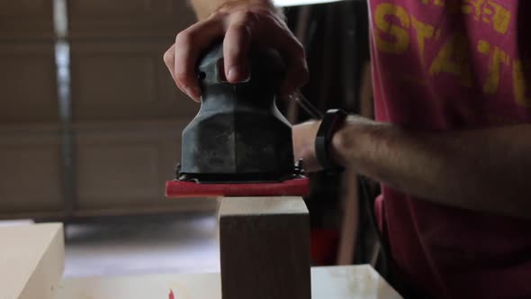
the orbital palm sander located at column 238, row 134 span across: 11.1 cm
range to the orbital palm sander located at column 238, row 134: 62.4 cm
farther target (the sander base plate located at column 238, row 188, the wristwatch located at column 327, row 136): the wristwatch
the sander base plate located at column 238, row 188 tip-to-tip length: 10.2 cm
